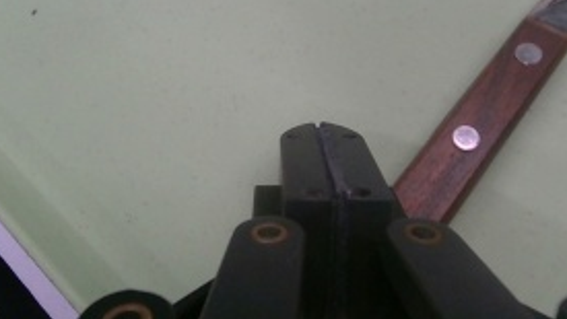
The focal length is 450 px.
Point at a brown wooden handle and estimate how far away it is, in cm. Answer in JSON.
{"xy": [438, 180], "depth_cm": 10.4}
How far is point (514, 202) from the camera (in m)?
0.11
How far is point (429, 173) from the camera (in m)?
0.10
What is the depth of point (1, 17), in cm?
16.9
